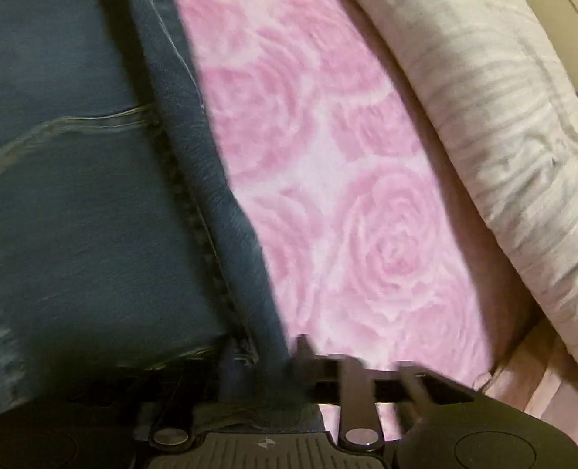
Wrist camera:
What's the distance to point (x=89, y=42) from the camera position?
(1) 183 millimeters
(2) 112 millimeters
(1)
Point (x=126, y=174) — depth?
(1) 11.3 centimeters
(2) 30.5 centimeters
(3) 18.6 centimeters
(3)
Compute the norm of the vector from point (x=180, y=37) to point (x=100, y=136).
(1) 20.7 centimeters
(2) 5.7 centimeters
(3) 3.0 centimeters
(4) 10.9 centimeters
(4)
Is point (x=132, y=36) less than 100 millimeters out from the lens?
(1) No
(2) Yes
(1)
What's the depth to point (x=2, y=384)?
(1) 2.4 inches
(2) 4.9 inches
(2)
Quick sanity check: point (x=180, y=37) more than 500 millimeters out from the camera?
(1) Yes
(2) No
(2)
